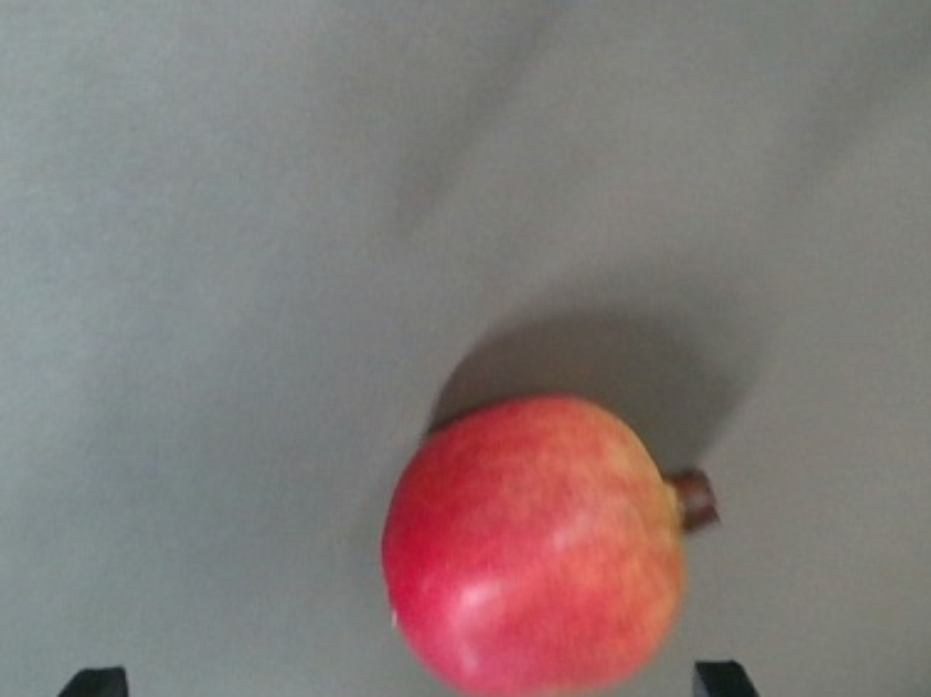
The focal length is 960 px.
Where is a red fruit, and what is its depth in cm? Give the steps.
Location: (533, 533)
Opposite edges: (466, 693), (606, 413)
Size in pixels = √((606 - 466)² + (693 - 413)²) = 313 px
True size ≈ 7.4 cm
Depth = focal length · true size / size in pixels = 960 · 7.4 / 313 = 22.7 cm
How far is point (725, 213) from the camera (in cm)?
24.8
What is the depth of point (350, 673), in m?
0.309
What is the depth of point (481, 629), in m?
0.215
